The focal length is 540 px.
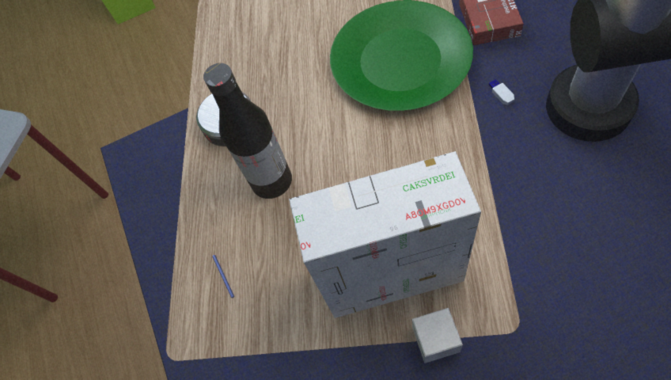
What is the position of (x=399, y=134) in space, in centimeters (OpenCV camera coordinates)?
(9.1, -7.9, 76.3)

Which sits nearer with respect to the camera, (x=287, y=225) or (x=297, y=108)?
(x=287, y=225)

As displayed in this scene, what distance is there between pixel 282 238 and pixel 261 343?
0.451ft

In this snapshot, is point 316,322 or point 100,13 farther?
point 100,13

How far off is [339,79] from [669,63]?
1.530ft

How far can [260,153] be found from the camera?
0.65 metres

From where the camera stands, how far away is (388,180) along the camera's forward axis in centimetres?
50.2

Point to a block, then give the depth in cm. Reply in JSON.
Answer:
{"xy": [437, 335], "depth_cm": 58.7}

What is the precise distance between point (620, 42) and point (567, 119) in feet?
0.48

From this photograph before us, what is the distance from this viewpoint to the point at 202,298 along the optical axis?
0.69 metres

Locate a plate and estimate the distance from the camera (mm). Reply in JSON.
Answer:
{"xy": [401, 55], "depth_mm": 823}

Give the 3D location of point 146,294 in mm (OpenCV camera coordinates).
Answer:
(-248, 137, 703)

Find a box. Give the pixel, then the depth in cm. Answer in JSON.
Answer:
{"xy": [388, 233], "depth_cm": 47.7}

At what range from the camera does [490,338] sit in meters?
0.62

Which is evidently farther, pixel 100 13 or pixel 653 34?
pixel 100 13

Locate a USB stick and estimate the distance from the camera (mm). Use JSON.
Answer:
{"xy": [502, 92], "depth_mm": 760}

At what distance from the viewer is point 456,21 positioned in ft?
2.69

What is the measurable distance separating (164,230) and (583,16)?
1.939 feet

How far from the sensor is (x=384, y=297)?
62.9 centimetres

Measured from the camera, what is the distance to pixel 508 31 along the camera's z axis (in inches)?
31.48

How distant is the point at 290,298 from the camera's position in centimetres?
67.3
